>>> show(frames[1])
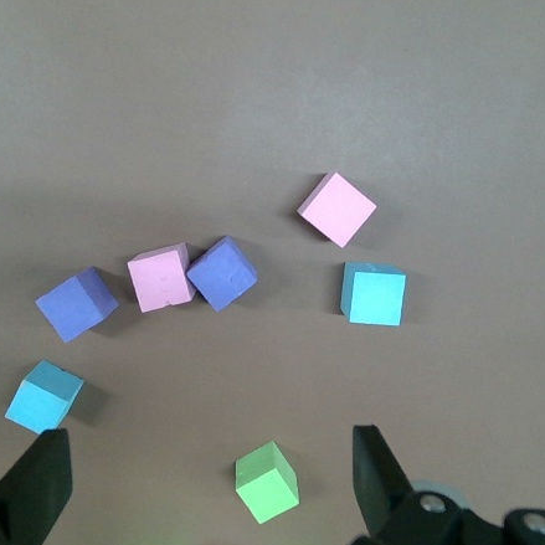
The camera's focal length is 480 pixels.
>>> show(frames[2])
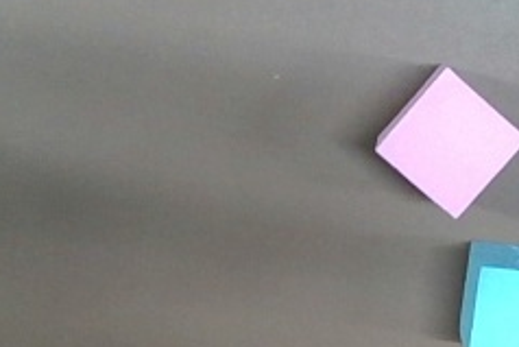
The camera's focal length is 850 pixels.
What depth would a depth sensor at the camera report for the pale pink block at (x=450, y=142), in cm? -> 45.9
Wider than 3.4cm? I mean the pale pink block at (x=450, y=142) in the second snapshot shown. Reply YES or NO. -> YES.
